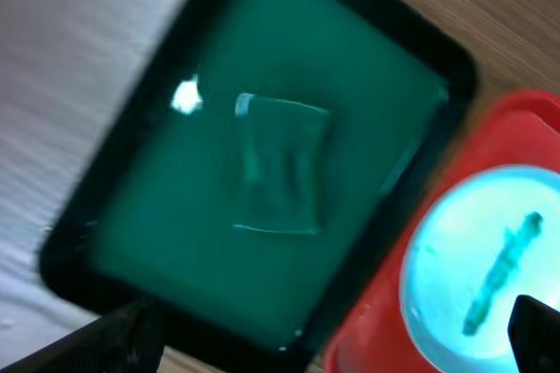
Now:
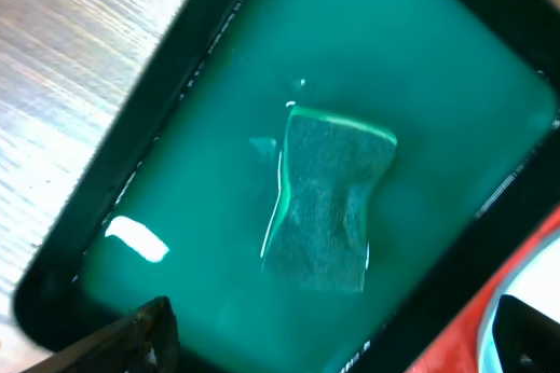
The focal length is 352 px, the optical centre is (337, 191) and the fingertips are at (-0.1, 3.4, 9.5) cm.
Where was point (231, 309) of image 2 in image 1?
[215, 269]
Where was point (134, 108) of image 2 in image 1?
[126, 114]
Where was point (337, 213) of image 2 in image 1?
[289, 172]
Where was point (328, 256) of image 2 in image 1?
[287, 206]
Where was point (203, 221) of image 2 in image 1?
[186, 193]
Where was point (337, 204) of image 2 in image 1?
[288, 165]
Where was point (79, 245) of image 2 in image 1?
[88, 216]
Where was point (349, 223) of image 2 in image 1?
[299, 179]
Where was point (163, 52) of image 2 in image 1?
[152, 64]
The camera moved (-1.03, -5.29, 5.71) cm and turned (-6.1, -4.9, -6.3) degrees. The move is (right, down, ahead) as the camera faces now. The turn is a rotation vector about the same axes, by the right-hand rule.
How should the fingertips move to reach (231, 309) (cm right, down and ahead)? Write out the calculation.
Same point in image 1: (215, 269)
Lens distortion: small
With the camera's turn undone = (215, 269) rotated by (6.1, 4.9, 6.3) degrees = (244, 217)
Disparity in y = 217 - 309 = -92 px
Pixels from centre = 217 - 191 = 26 px
Depth = (focal length · move down - pixels from centre · move ahead) / disparity = (352 · (-5.29) - 26 · 5.71) / (-92) = (-1862.08 - 148.46) / (-92) = -2010.54 / (-92) = 21.9 cm
Right of the camera = (x - centre x) · depth / focal length = (231 - 337) · 21.9 / 352 = -6.6 cm
Down from the camera = (y - centre y) · depth / focal length = (309 - 191) · 21.9 / 352 = 7.3 cm
From the fingertips = (right, down, depth) - fingertips = (-6.6, 7.3, 21.9) - (-0.1, 3.4, 9.5) = (-6.5, 3.9, 12.4) cm
If I closed now, would that point be between the fingertips? no
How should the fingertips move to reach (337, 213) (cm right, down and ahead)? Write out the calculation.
Same point in image 1: (289, 172)
Lens distortion: small
With the camera's turn undone = (289, 172) rotated by (6.1, 4.9, 6.3) degrees = (323, 131)
Disparity in y = 131 - 213 = -82 px
Pixels from centre = 131 - 191 = -60 px
Depth = (focal length · move down - pixels from centre · move ahead) / disparity = (352 · (-5.29) - (-60) · 5.71) / (-82) = (-1862.08 - (-342.6)) / (-82) = -1519.48 / (-82) = 18.5 cm
Right of the camera = (x - centre x) · depth / focal length = (337 - 337) · 18.5 / 352 = 0.0 cm
Down from the camera = (y - centre y) · depth / focal length = (213 - 191) · 18.5 / 352 = 1.2 cm
From the fingertips = (right, down, depth) - fingertips = (0.0, 1.2, 18.5) - (-0.1, 3.4, 9.5) = (0.1, -2.2, 9.0) cm
If I closed now, would that point be between the fingertips? no
